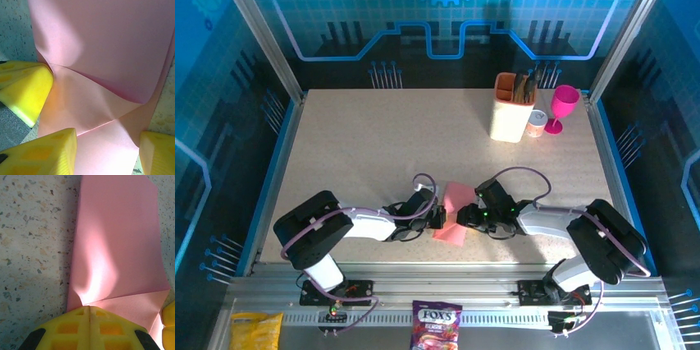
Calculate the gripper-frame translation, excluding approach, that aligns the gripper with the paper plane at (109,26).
0.1 centimeters right, 5.6 centimeters up.
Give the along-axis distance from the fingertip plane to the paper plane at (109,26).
2.2 centimeters.
